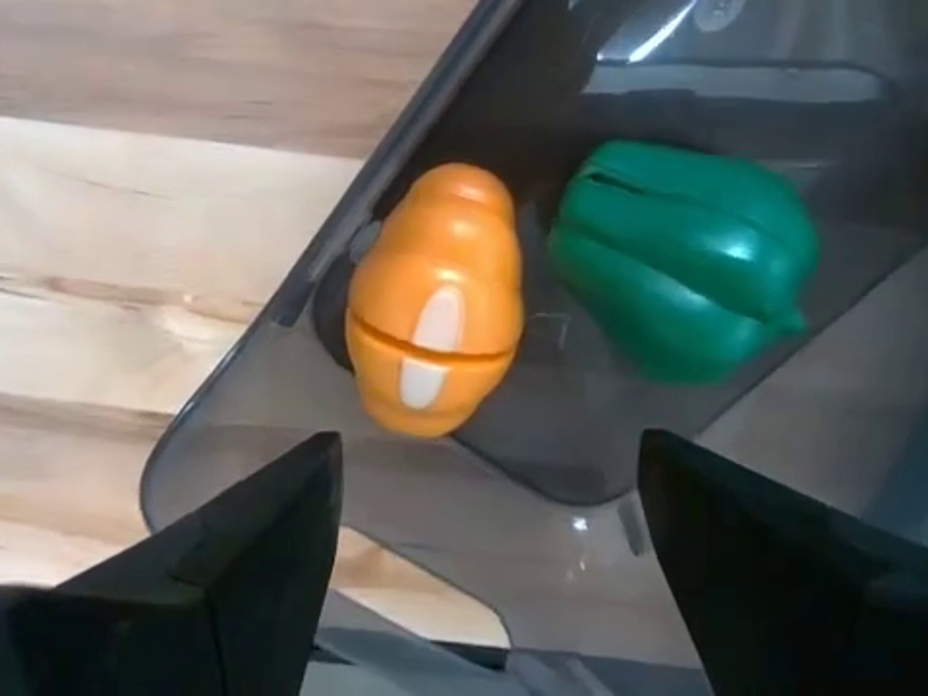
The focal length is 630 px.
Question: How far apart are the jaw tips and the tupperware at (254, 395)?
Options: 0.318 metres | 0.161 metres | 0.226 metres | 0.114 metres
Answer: 0.114 metres

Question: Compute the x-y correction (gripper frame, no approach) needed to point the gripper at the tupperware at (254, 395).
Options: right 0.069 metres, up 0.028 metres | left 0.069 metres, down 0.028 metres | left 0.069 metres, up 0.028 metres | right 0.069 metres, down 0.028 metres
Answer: left 0.069 metres, down 0.028 metres

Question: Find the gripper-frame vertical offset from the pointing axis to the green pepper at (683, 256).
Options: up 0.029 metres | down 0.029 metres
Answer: up 0.029 metres

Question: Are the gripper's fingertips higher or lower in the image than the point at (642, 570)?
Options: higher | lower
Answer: higher

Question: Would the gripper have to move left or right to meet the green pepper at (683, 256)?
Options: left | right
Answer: right

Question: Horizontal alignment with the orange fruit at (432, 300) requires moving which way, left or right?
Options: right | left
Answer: left

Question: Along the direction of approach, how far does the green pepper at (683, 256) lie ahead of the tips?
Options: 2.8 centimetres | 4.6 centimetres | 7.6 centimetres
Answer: 2.8 centimetres

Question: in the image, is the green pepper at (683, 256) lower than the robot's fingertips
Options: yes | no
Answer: no

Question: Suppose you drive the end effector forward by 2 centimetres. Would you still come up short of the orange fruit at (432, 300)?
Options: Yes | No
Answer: Yes

